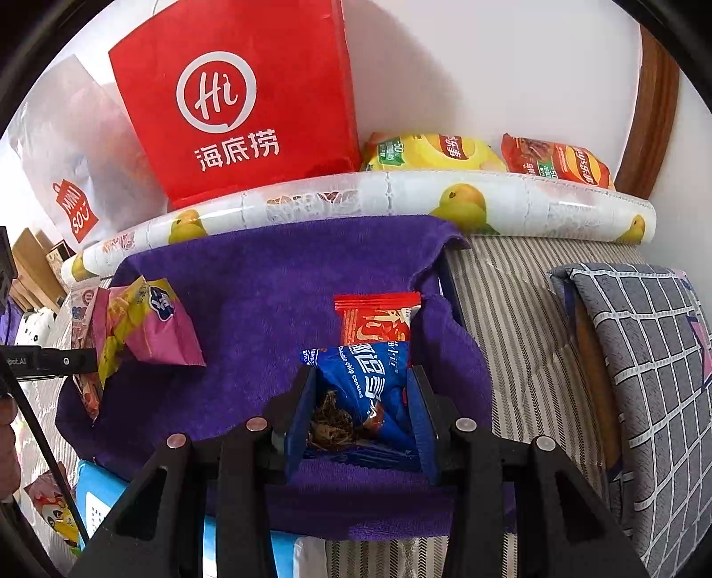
How far is the red sachet at [376, 320] from me, looking through this camera, in cm? No need to be exact. Leave out the unit. Answer: 16
depth from camera for the blue cookie packet at [370, 378]
(Unit: cm) No need to be exact. Leave out the unit. Answer: 11
need distance the red sachet at [376, 320] to the purple towel at [276, 285]
(Unit: cm) No need to be exact. Leave out the unit. Answer: 10
Find the depth of the spot at pixel [162, 205]. (Unit: cm) No need to be exact. Leave out the unit. Answer: 27
Find the distance between the purple towel at [276, 285] and the camera. (Unit: cm) No need to be exact. Leave out the unit. Answer: 21
From where the camera sits, does the spot at pixel [235, 412] lie nearer than the spot at pixel [503, 462]? Answer: No.
How far off is the spot at pixel [515, 316] from whoever took this picture, in cm? No need to be exact. Leave out the unit. Answer: 19
Compare the spot at pixel [566, 331] with the spot at pixel [214, 138]: which one is closer to the camera? Answer: spot at pixel [566, 331]
